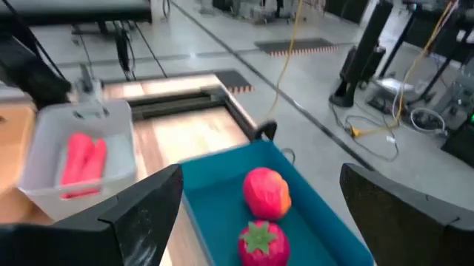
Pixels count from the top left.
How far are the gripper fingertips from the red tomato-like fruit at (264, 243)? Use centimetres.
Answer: 24.4
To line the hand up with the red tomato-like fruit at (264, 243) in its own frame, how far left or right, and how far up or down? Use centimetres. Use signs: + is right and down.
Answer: (2.0, 19.1)
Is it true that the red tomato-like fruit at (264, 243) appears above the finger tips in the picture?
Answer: no
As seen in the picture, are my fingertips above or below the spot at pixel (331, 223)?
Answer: above
